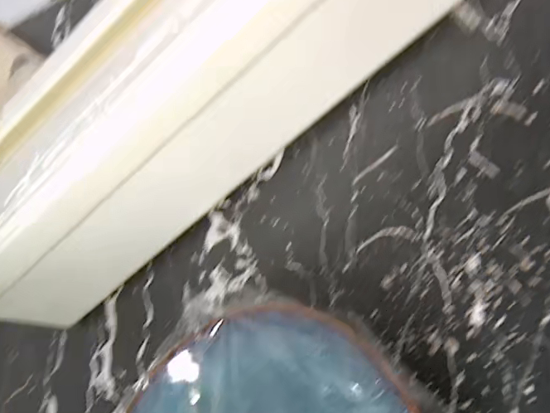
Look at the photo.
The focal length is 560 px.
Input: Please estimate how far point (43,185) lies from point (364,175). Answer in mm. Digits only.
Output: 162
Input: Okay, how far behind point (328,406) does point (364,175) sit, in mm? Digits only.
Output: 55
Input: If you stretched a string from point (328,406) straight to point (540,22), how long would it be, in mm? Digits only.
Output: 191
